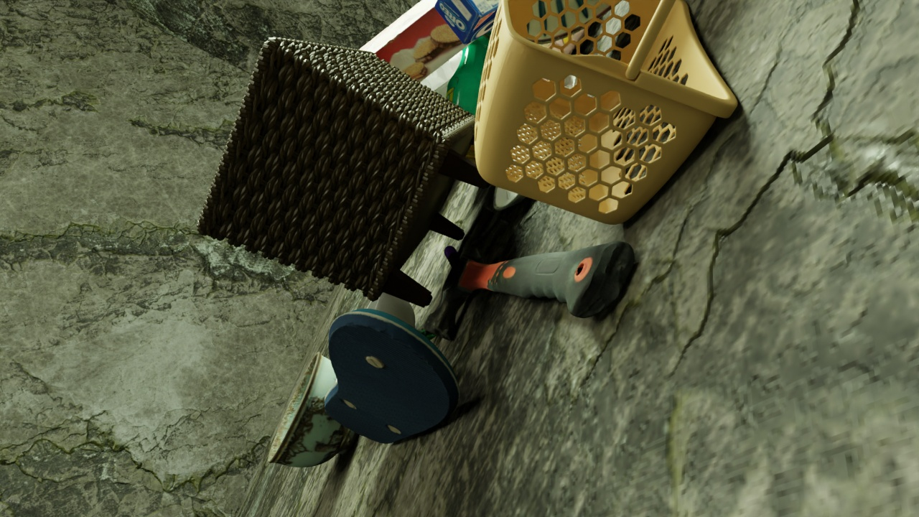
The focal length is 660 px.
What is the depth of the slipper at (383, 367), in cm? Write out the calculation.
Edge pixels: (382, 311), (382, 443)
Physical size parallel to the image plane: about 11.8 cm
Size in pixels = 443 - 311 = 132 px
Depth = focal length * physical size / size in pixels = 660 * 11.8 / 132 = 59.0 cm
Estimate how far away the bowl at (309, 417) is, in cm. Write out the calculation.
Edge pixels: (322, 354), (273, 463)
Physical size parallel to the image plane: about 16.5 cm
Size in pixels = sqrt((322 - 273)^2 + (463 - 354)^2) = 120 px
Depth = focal length * physical size / size in pixels = 660 * 16.5 / 120 = 90.8 cm
